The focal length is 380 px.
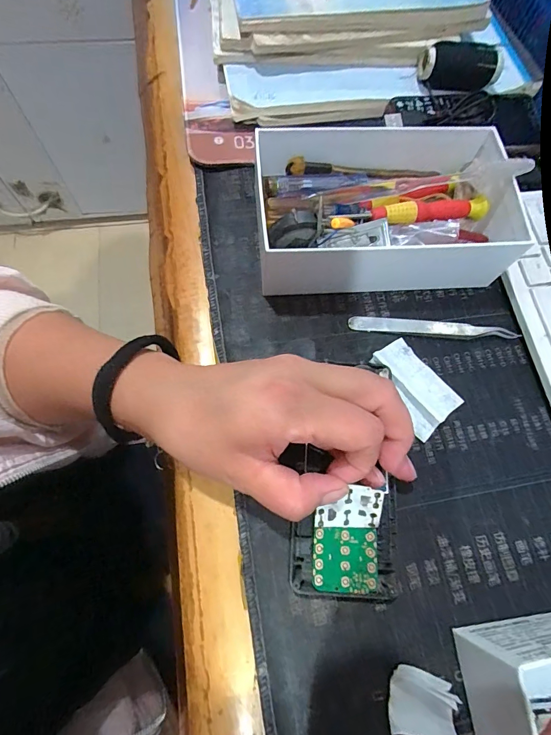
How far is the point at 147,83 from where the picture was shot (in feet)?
1.13

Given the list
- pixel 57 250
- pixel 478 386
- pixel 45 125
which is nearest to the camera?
pixel 478 386

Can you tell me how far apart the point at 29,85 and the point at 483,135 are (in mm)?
956

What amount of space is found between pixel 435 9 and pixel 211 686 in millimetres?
480

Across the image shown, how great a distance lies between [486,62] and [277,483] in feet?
1.16

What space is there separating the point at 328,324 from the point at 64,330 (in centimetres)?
17.2

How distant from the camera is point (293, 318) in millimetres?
267

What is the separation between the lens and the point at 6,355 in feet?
0.76

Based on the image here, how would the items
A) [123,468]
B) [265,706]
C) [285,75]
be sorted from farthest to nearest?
[123,468] → [285,75] → [265,706]

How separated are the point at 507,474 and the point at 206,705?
0.22m

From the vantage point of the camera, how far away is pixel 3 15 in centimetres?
67.0

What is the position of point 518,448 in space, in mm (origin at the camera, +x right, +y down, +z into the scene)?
(155, 52, 246)

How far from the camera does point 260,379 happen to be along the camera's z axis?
0.588 feet

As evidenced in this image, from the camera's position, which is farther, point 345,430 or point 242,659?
point 242,659

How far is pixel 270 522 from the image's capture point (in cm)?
22.3

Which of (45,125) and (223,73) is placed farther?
(45,125)

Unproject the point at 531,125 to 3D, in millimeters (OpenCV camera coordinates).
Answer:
(207, -196, 310)

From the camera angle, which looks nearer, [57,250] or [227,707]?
[227,707]

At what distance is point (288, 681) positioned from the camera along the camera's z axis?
200mm

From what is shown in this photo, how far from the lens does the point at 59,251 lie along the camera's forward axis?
1220 millimetres

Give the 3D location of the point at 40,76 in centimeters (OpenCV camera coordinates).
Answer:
(-48.8, -60.4, 79.2)

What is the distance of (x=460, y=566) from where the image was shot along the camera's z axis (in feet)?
0.73

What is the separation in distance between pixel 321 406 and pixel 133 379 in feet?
0.34
